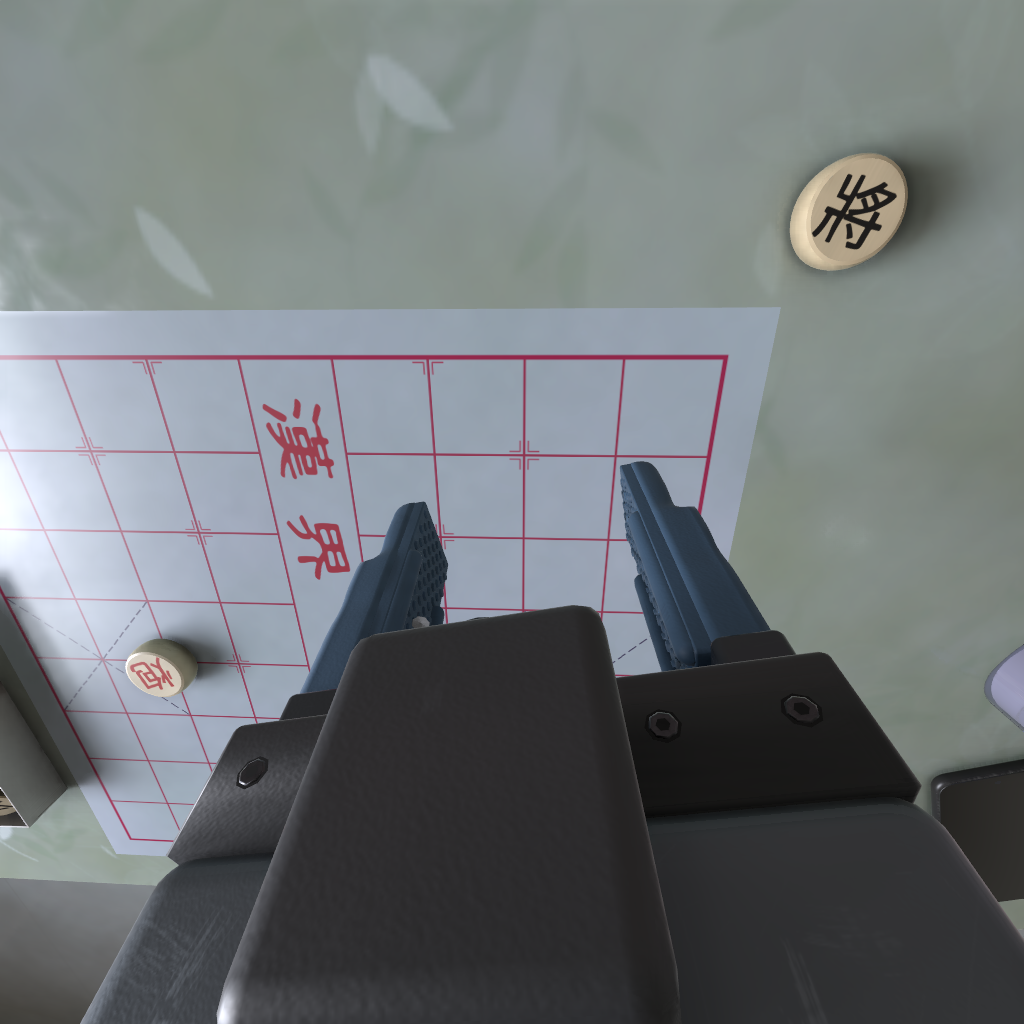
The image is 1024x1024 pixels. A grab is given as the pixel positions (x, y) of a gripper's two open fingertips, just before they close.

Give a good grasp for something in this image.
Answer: [[127, 633], [206, 689]]

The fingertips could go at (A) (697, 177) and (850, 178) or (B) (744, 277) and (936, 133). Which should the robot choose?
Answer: B

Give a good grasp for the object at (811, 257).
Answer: [[836, 127], [838, 294]]

